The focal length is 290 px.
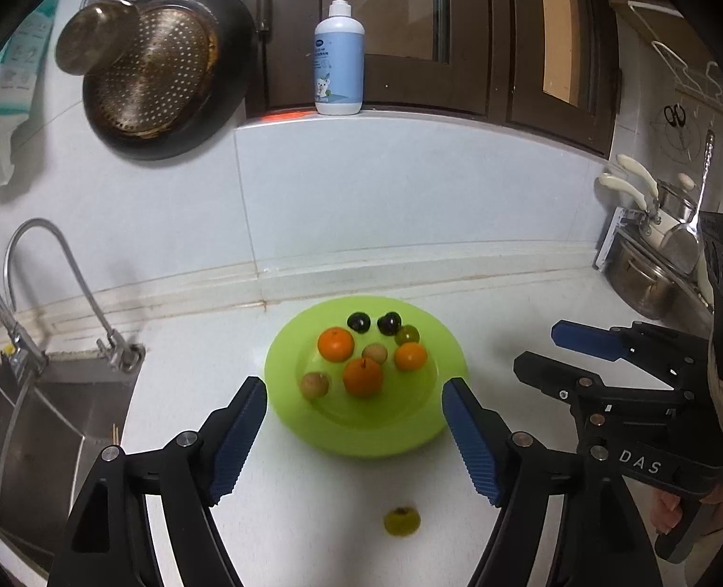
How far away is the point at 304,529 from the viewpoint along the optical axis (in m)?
0.180

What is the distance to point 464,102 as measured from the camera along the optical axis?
0.361m

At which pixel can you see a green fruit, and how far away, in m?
(407, 334), 0.331 m

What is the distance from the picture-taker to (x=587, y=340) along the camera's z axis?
0.144m

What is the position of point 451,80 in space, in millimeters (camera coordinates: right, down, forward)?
(137, -322, 337)

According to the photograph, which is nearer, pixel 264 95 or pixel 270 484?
pixel 270 484

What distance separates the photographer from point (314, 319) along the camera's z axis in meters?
0.360

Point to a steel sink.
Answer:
(35,429)

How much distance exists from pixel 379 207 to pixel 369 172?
2.07 inches

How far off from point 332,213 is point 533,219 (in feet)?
1.153

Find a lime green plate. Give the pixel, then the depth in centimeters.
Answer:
(357, 429), 25.3 centimeters

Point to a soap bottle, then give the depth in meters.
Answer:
(339, 56), 0.249 meters

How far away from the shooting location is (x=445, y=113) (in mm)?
364

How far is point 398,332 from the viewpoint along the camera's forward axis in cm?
33.5

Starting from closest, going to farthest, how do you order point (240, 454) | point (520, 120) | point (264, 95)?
point (240, 454) < point (264, 95) < point (520, 120)

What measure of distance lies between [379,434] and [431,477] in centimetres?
6.6

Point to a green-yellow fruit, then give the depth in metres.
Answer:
[401, 521], 0.171 metres

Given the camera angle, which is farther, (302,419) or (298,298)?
(298,298)

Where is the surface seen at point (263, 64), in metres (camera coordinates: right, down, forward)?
(-0.125, -0.304, 0.279)

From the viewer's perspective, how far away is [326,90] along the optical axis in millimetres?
279

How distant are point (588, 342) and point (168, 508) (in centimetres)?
21.7

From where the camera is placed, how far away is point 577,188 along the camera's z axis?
415 millimetres
